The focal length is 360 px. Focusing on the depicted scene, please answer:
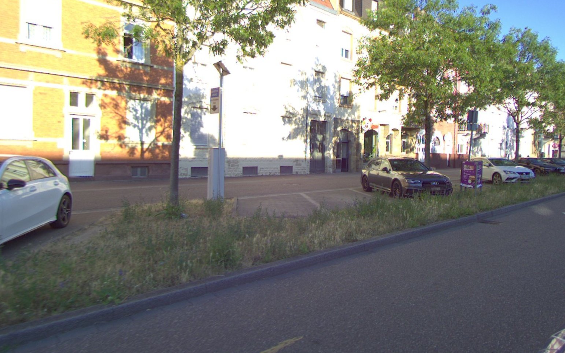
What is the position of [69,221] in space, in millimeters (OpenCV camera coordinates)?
(-4414, 901, 7452)

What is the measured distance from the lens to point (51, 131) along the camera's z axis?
14127mm

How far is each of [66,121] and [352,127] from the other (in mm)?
18937

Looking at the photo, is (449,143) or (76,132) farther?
(449,143)

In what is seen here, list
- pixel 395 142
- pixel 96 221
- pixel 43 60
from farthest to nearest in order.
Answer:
pixel 395 142
pixel 43 60
pixel 96 221

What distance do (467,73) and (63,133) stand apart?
16888mm

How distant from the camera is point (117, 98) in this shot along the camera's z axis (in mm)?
15715

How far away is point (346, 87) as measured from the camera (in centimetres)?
2661

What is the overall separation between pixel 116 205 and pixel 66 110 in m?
6.72

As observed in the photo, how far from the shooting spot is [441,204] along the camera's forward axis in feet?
31.4

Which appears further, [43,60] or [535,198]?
[43,60]

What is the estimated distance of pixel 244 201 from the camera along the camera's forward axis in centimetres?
1149

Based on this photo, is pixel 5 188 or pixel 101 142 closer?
pixel 5 188

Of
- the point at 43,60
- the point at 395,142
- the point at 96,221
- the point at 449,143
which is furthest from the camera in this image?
the point at 449,143

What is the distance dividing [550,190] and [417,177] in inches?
271

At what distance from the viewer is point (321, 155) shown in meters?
25.3

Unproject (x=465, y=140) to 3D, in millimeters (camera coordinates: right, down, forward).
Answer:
(20236, -3866, 40962)

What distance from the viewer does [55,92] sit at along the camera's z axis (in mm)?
14093

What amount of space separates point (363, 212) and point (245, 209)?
10.3 feet

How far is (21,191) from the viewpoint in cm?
563

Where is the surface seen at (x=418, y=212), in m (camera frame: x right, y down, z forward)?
(2.96, 0.75, 8.10)

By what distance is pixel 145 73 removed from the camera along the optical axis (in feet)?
53.9

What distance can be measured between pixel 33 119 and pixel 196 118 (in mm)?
7231
